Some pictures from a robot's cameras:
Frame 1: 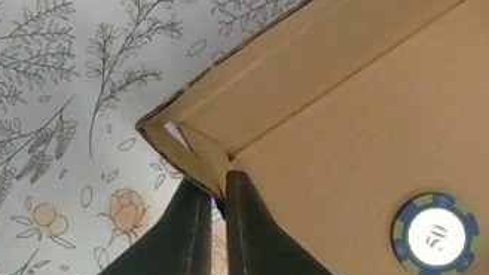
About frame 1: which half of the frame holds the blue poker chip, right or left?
Right
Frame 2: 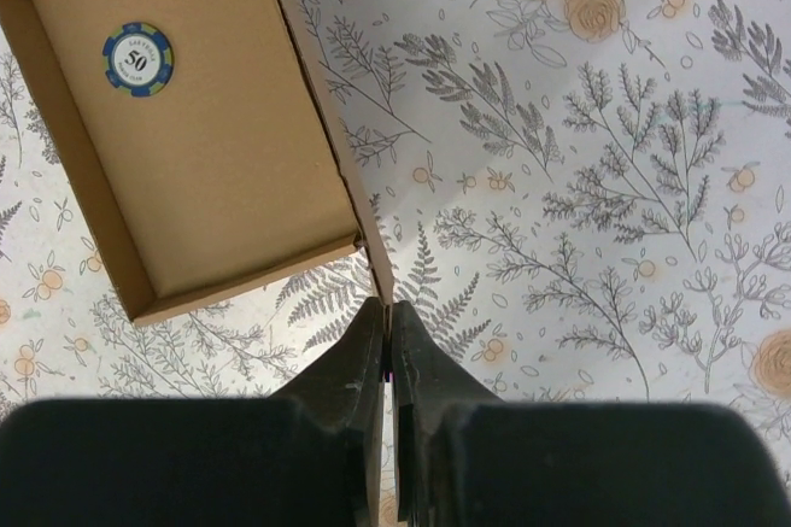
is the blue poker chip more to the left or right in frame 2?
Left
